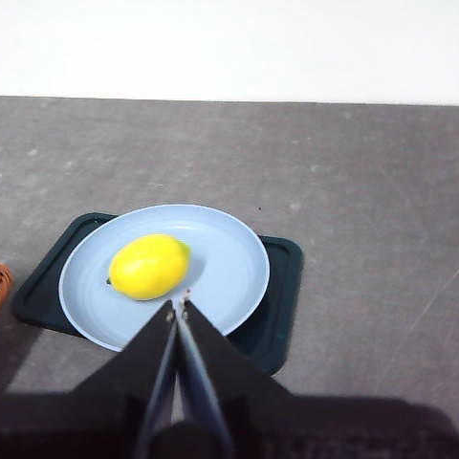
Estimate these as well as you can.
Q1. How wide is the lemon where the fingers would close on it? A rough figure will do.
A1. 7 centimeters

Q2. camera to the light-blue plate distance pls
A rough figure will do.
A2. 43 centimeters

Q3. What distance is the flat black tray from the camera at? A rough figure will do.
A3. 39 centimeters

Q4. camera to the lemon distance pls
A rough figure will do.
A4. 38 centimeters

